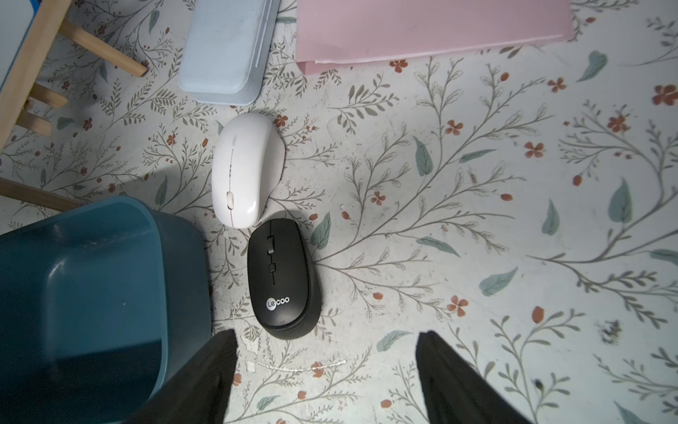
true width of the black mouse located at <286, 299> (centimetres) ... 6
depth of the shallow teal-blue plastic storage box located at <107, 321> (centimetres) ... 27
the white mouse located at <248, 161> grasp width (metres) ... 0.07
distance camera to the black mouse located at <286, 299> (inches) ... 8
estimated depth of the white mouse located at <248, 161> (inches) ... 9
